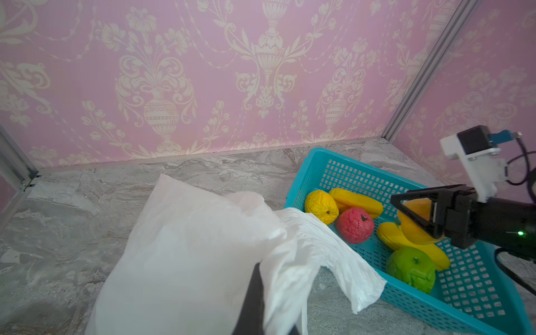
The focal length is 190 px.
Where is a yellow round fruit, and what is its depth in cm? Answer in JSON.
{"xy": [321, 205], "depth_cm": 42.7}
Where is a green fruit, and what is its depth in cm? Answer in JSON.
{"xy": [410, 265], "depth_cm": 33.9}
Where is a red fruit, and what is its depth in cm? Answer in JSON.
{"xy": [354, 225], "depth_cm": 40.9}
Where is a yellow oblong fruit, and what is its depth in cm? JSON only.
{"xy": [352, 199], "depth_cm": 46.8}
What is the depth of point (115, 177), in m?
0.47
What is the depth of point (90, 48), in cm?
38.2
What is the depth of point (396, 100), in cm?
76.7
